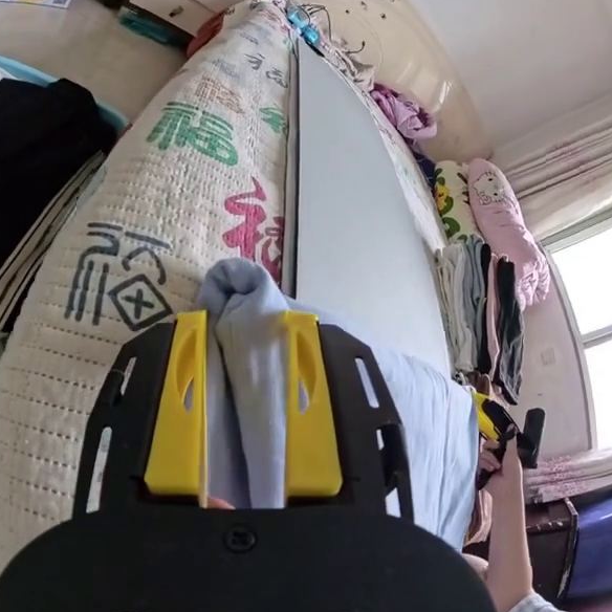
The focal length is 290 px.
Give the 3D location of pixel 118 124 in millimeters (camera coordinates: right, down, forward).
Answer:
(-343, -356, 421)

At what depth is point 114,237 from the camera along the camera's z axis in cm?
17.5

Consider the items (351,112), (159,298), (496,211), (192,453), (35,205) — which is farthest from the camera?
(496,211)

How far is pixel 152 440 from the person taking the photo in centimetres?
6.4

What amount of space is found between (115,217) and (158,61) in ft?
4.805

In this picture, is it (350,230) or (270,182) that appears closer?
(270,182)

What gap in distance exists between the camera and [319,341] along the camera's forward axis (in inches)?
4.16

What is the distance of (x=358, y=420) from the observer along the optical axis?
79 millimetres

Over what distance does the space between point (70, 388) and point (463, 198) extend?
2.048 m

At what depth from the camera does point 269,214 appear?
1.022 ft

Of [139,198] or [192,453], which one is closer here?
[192,453]

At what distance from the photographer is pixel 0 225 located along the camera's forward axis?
238mm

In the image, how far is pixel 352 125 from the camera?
2.562ft

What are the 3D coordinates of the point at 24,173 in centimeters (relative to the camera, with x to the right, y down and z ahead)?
(-38.8, -19.4, 26.1)

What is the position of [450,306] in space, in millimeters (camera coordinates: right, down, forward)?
(434, 2, 839)

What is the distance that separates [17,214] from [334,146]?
57.1 centimetres

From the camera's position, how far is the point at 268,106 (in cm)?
44.5

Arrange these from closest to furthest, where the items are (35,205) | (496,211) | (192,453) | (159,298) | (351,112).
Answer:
(192,453), (159,298), (35,205), (351,112), (496,211)

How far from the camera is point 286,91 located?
54.0 centimetres

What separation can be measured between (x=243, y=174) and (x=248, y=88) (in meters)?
0.271

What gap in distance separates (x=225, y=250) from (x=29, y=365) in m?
0.175

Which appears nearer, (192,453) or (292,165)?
(192,453)

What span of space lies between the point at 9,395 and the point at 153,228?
0.153 metres
